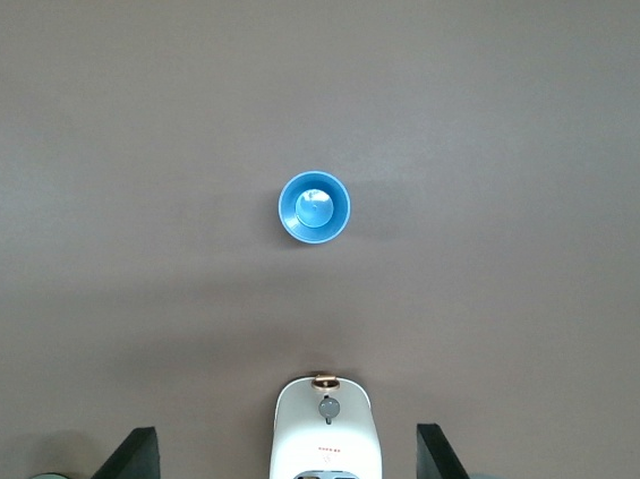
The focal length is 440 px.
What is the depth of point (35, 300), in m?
0.633
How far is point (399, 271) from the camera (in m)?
0.624
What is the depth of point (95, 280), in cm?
62.8
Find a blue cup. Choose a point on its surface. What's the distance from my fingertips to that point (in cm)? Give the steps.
Where the fingertips would meet: at (287, 433), depth ≈ 16.4 cm
Blue cup: at (315, 204), depth ≈ 57.9 cm
Forward = object depth − fingertip depth = 57.9 − 16.4 = 41.5 cm
Right of the fingertips ≈ 0.9 cm
Down from the fingertips ≈ -15.1 cm
Distance = √(forward² + right² + down²) = √(41.5² + 0.9² + (-15.1)²) = 44.2 cm
